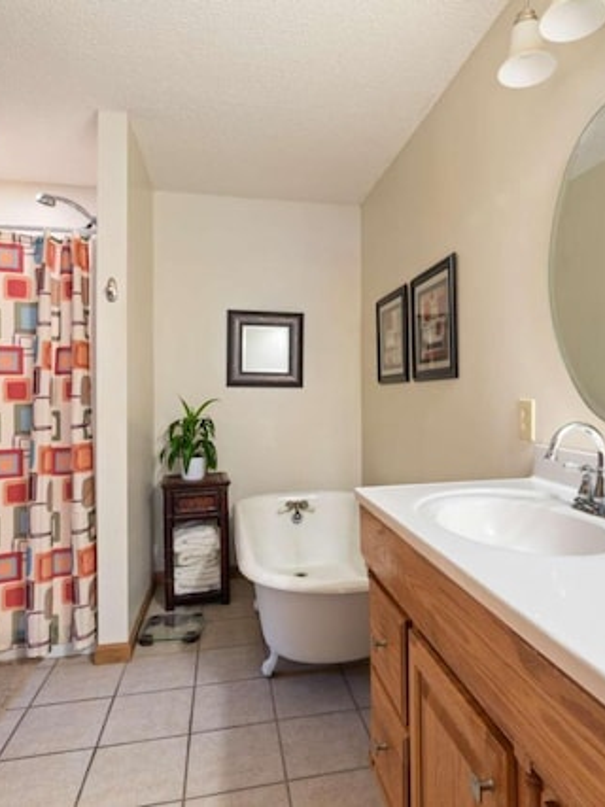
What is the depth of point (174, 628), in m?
2.391
